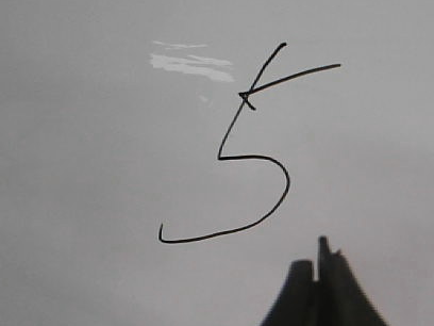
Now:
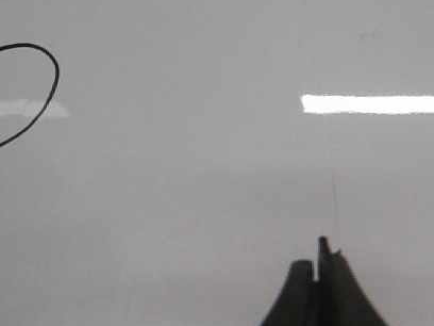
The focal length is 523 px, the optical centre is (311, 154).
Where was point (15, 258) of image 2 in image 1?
[227, 319]
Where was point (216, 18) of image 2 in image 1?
[427, 172]
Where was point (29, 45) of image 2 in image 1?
[270, 159]
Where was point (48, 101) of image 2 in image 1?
[278, 204]
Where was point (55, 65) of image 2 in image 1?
[287, 178]
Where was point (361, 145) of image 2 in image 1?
out of view
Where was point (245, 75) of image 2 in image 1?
out of view
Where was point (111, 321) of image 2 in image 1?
out of view
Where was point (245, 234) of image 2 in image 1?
out of view
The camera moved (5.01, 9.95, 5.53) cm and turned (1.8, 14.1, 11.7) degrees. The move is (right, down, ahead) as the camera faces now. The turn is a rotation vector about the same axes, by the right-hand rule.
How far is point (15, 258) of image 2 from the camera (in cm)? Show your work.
Same point in image 1: (227, 319)
Lens distortion: small
With the camera's turn undone = (227, 319) rotated by (-1.8, -14.1, -11.7) degrees = (127, 377)
Parallax in y = 377 - 258 = 119 px
Pixels from centre = 377 - 154 = 223 px
Depth = (focal length × move down - pixels from centre × move ahead) / parallax = (523 × 9.95 - 223 × 5.53) / 119 = (5203.85 - 1233.19) / 119 = 3970.66 / 119 = 33.4 cm
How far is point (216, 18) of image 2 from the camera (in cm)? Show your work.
Same point in image 1: (427, 172)
Lens distortion: small
With the camera's turn undone = (427, 172) rotated by (-1.8, -14.1, -11.7) degrees = (300, 177)
Parallax in y = 177 - 18 = 159 px
Pixels from centre = 177 - 154 = 23 px
Depth = (focal length × move down - pixels from centre × move ahead) / parallax = (523 × 9.95 - 23 × 5.53) / 159 = (5203.85 - 127.19) / 159 = 5076.66 / 159 = 31.9 cm
